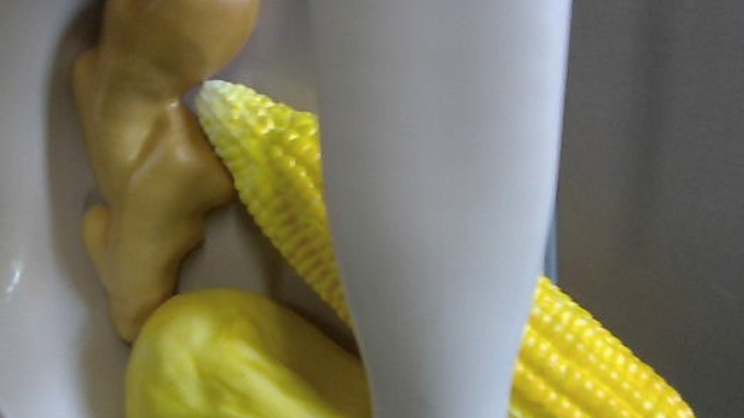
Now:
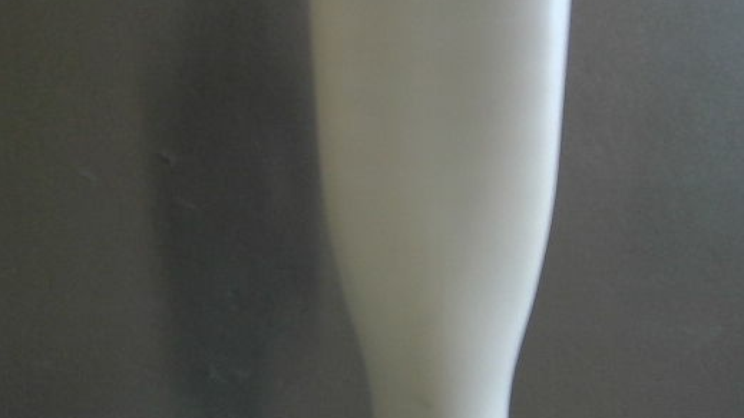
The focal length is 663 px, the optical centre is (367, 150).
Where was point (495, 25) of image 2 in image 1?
moved
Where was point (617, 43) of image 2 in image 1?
out of view
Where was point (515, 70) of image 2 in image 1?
moved
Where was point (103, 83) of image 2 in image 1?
out of view
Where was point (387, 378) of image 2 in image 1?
moved
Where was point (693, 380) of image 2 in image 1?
out of view
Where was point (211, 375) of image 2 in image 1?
out of view
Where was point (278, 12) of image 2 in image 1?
out of view
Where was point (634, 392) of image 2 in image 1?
out of view
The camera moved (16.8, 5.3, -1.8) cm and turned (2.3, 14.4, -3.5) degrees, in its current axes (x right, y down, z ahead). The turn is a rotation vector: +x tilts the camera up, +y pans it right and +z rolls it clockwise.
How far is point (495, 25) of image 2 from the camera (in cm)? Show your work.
In image 1: it moved, so can't triangulate
Depth by eye ≈ 10.5 cm
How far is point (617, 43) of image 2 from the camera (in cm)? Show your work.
In image 1: out of view, so can't triangulate
Depth by eye ≈ 27.0 cm
